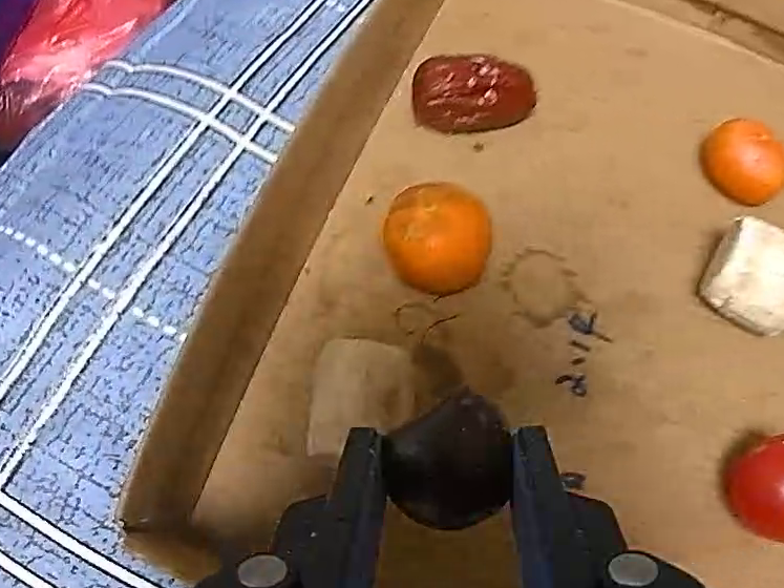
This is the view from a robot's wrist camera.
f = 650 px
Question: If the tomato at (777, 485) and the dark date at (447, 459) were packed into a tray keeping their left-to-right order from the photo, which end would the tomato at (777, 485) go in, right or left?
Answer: Right.

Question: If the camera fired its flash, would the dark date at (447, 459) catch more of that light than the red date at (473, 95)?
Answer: Yes.

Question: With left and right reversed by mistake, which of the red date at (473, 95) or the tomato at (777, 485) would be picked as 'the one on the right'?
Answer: The red date.

